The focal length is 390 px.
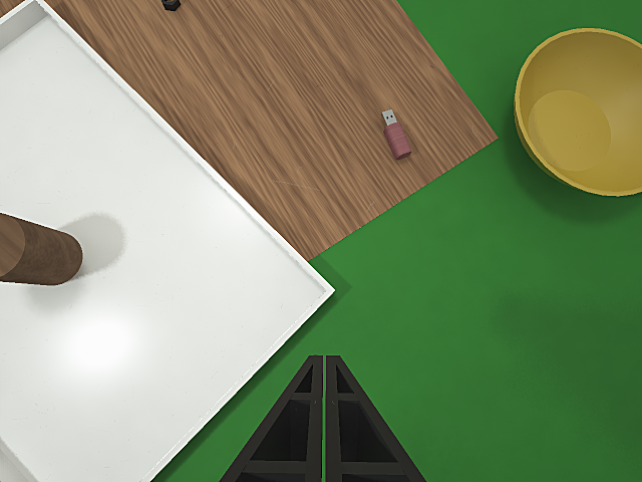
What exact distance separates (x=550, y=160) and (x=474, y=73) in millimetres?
91

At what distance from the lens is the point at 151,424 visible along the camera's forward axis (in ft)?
0.82

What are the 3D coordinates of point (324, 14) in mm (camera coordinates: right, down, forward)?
(3, -183, 312)

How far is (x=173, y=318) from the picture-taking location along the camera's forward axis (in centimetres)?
26.3

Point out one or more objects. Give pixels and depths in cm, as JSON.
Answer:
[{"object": "bowl", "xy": [584, 110], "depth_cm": 30.7}, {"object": "nut", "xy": [171, 5], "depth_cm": 29.8}, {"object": "tray", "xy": [139, 276], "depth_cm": 26.6}, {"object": "cylinder", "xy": [36, 253], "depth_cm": 21.9}, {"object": "plug", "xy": [395, 136], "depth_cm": 28.5}]

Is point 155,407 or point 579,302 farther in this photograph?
point 579,302

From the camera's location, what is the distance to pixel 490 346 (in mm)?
277

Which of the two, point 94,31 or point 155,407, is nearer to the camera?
point 155,407

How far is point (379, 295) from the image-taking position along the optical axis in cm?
27.8

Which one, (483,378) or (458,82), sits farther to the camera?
(458,82)

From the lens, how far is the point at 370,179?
0.955 feet

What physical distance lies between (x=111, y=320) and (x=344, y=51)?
0.865 feet

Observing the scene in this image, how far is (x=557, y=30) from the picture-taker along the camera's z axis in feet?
1.06

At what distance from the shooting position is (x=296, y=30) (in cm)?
30.8

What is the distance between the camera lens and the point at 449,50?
0.32 meters

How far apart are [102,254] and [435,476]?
0.27m

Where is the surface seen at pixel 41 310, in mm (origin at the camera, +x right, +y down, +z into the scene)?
(-187, 47, 258)

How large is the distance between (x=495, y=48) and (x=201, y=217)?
272 millimetres
